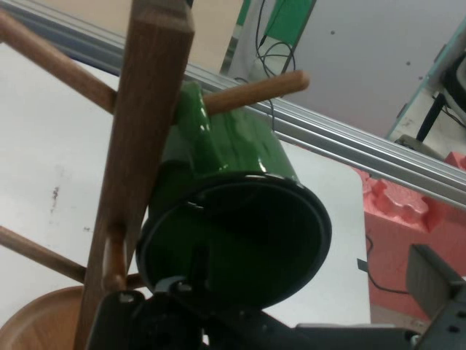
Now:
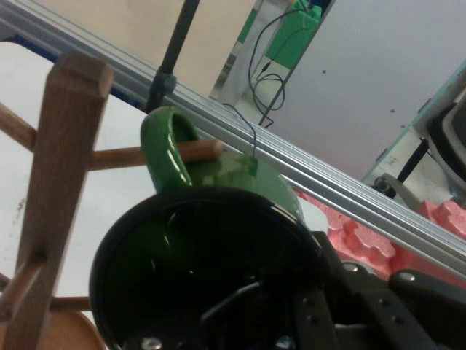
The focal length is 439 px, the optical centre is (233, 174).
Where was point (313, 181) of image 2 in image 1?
[336, 144]
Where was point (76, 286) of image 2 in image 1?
hidden
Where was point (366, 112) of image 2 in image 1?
[380, 68]
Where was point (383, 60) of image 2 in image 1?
[392, 11]
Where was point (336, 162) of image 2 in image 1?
[355, 124]
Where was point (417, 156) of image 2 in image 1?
[433, 114]
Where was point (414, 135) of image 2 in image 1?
[427, 95]
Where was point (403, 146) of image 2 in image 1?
[416, 106]
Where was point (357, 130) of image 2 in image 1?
[374, 88]
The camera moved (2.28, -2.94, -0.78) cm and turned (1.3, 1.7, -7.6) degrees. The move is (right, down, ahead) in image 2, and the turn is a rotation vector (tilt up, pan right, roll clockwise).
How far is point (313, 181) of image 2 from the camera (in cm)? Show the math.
Match in image 1: (336, 144)
Lens distortion: small
Corrected for the turn = (336, 144) rotated by (-1.3, -1.7, 7.6) degrees = (325, 167)
Parallax in y = 167 - 181 = -14 px
Pixels from centre = 167 - 174 = -7 px
Depth = (focal length * move down - pixels from centre * move ahead) / parallax = (439 * (-2.94) - (-7) * (-0.78)) / (-14) = (-1290.66 - 5.46) / (-14) = -1296.12 / (-14) = 92.6 cm
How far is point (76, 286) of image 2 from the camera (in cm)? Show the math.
Match in image 1: hidden, so can't triangulate
Estimated depth ~ 45.7 cm
